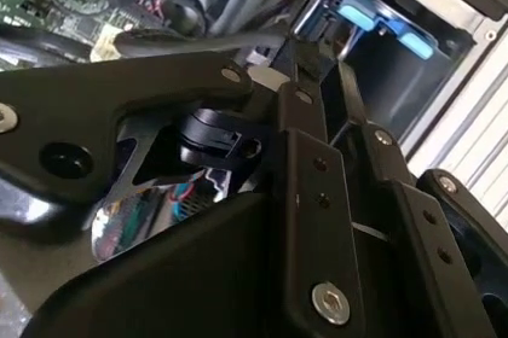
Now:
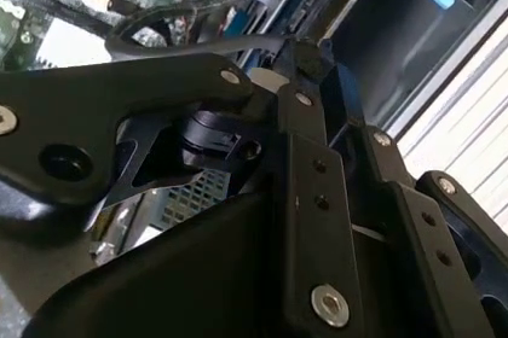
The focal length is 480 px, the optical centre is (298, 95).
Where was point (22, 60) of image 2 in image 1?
hidden
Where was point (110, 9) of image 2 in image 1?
hidden
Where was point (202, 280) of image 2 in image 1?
on the gripper
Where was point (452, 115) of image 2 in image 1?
hidden
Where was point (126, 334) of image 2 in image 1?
on the gripper
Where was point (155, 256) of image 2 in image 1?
on the gripper
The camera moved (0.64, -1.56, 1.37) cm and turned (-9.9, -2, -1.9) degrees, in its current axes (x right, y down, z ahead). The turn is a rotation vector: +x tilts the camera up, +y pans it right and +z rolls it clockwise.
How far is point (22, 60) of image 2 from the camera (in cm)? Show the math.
Same point in image 1: hidden, so can't triangulate
Estimated depth ≈ 34.3 cm
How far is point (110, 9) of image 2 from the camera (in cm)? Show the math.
Same point in image 1: hidden, so can't triangulate
Estimated depth ≈ 21.0 cm
